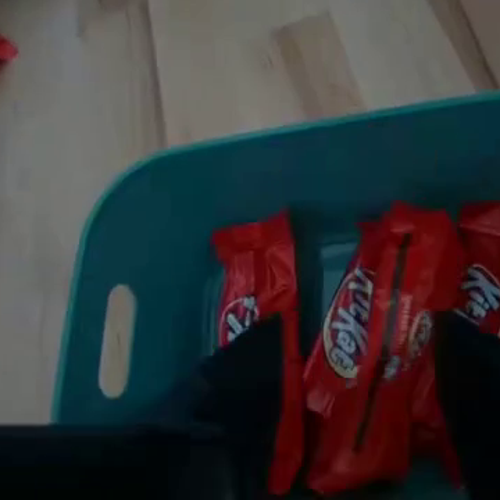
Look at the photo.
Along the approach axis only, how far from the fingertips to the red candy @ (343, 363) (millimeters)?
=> About 24 mm
